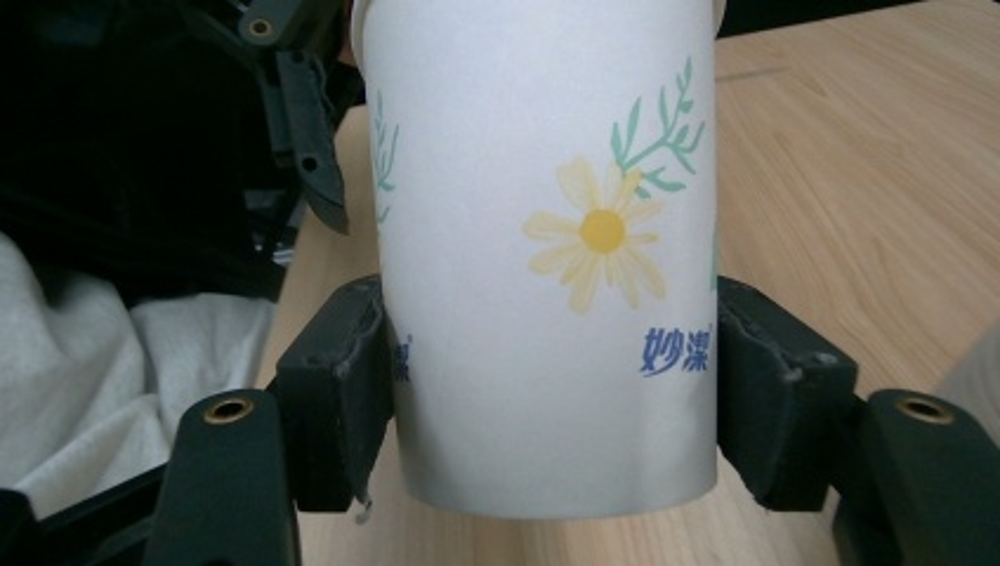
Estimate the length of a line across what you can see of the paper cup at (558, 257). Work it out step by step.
Actual size ≈ 5.2 cm
Opposite edges: (383, 260), (713, 256)
Size in the image = sqrt((713 - 383)^2 + (260 - 256)^2) = 330 px
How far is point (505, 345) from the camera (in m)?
0.073
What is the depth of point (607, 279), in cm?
7.2
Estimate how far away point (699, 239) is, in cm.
7.7
